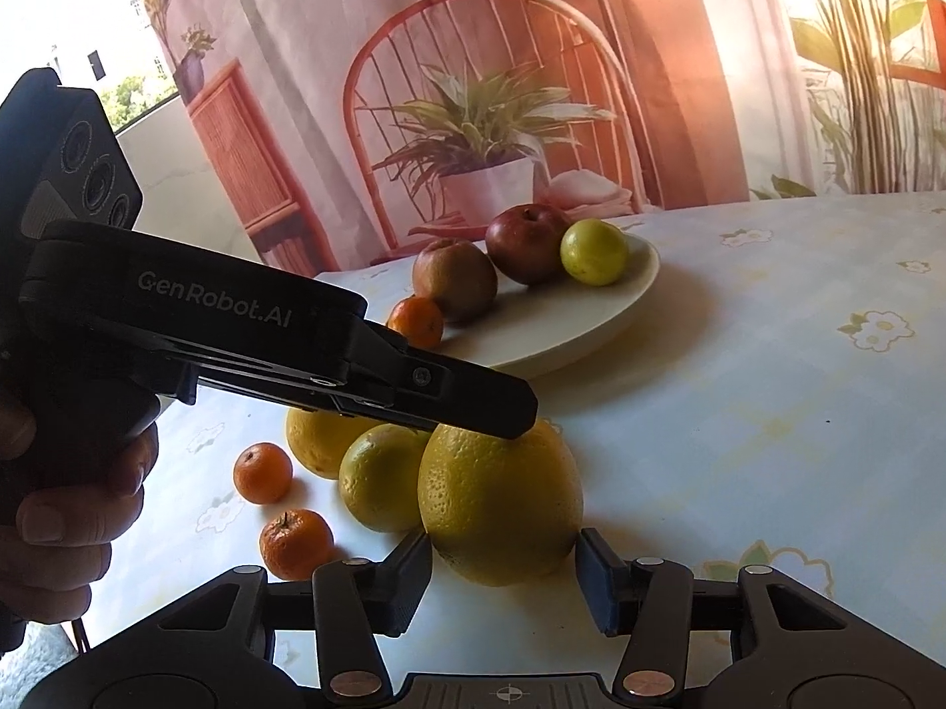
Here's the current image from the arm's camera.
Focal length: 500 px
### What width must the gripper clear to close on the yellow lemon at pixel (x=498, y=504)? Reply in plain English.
Approximately 0.047 meters.

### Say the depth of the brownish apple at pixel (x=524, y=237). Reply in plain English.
Looks like 0.335 meters.

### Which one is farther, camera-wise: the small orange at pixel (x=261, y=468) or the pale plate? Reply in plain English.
Looks like the pale plate.

